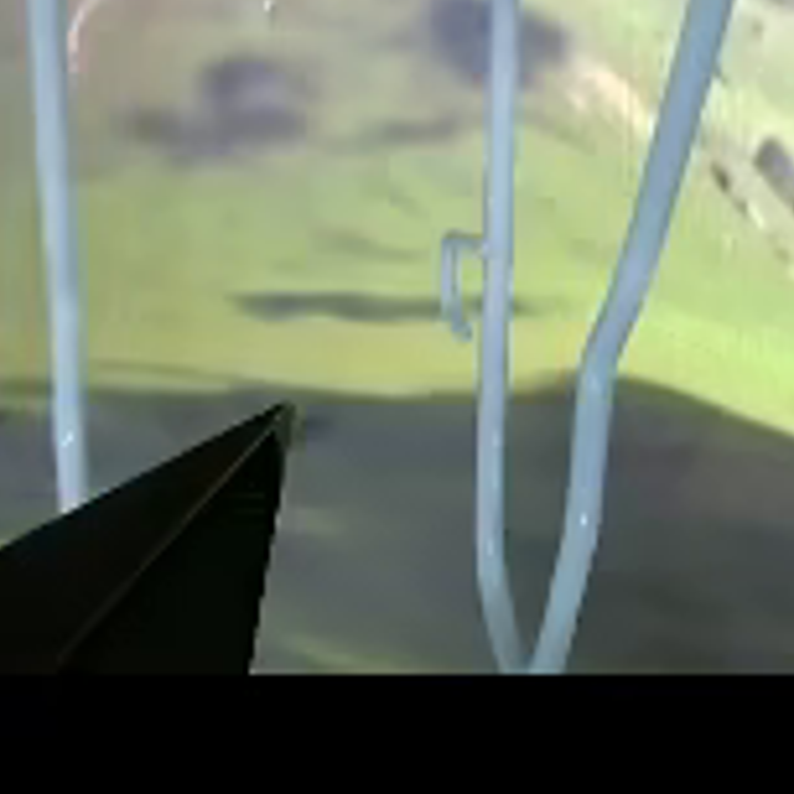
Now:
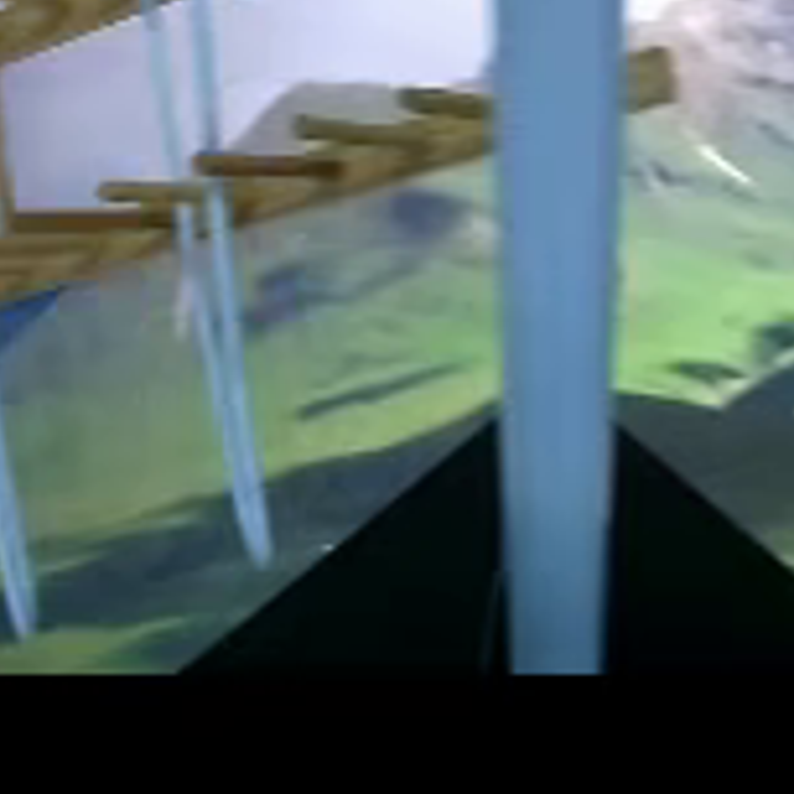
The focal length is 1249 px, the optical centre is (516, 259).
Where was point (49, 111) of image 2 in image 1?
out of view
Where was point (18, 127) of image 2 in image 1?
out of view
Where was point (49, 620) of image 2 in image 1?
out of view
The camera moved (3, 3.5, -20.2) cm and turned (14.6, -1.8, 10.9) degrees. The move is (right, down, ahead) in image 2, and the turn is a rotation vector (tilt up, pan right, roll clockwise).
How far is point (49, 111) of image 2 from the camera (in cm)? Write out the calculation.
Match in image 1: out of view, so can't triangulate
Depth by eye ≈ 54.9 cm
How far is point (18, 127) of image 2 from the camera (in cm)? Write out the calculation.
Match in image 1: out of view, so can't triangulate
Depth by eye ≈ 55.5 cm
